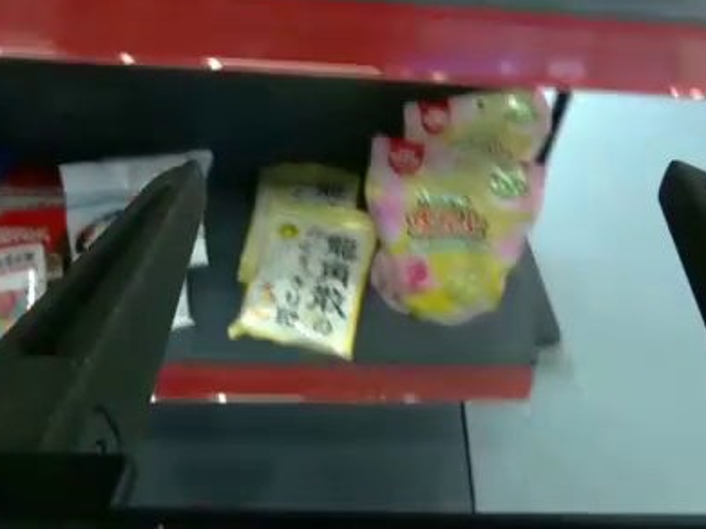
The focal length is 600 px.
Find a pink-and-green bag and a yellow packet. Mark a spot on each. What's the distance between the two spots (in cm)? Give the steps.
Pink-and-green bag: at (449, 214), depth ~ 59.1 cm
Yellow packet: at (305, 285), depth ~ 65.6 cm
Gap across the image ~ 17.2 cm
Depth gap = 65.6 - 59.1 = 6.5 cm
Distance = sqrt(gap across the image**2 + depth gap**2) = sqrt(17.2**2 + 6.5**2) = 18.4 cm
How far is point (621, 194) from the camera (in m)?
1.553
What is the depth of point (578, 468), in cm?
108.4
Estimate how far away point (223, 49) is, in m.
0.318
